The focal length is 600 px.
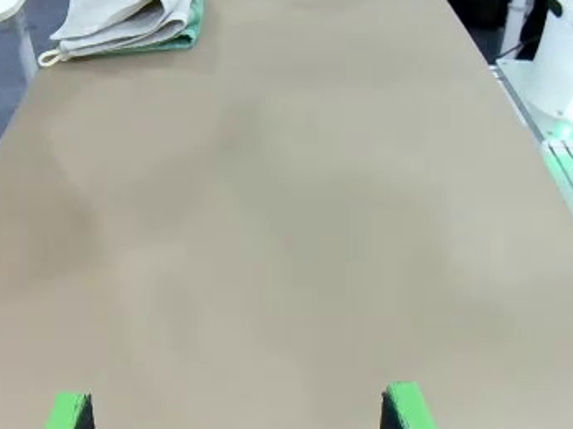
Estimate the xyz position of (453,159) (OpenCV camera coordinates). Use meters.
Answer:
(0.172, -0.058, 0.602)

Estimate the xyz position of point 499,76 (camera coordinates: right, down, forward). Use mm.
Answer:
(374, -242, 991)

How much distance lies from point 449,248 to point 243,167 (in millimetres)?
213

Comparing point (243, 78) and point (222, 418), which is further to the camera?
point (243, 78)

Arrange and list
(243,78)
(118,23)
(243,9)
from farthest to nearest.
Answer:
(243,9) > (118,23) > (243,78)

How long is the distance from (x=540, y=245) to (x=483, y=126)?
18.4cm

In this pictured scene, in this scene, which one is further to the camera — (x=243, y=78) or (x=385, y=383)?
(x=243, y=78)

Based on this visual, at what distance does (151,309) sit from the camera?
17.98 inches

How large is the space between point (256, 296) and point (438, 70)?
42.6 centimetres

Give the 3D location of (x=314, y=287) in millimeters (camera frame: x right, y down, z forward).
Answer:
(23, 58, 475)

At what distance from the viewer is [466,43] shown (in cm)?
79.5

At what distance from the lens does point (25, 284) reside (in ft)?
1.55

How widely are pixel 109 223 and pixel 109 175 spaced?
0.07m

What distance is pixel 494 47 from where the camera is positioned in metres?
2.26

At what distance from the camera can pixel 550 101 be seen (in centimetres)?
88.8

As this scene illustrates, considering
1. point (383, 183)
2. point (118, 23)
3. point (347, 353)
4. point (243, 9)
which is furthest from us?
point (243, 9)

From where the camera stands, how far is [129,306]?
458 mm

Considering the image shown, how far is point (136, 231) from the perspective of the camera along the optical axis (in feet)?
1.71

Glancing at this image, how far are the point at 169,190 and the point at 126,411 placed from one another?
0.23 meters

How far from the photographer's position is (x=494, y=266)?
0.50 m

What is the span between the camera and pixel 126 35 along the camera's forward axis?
29.75 inches

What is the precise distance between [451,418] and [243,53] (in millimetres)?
533

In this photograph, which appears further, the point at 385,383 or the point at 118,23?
the point at 118,23
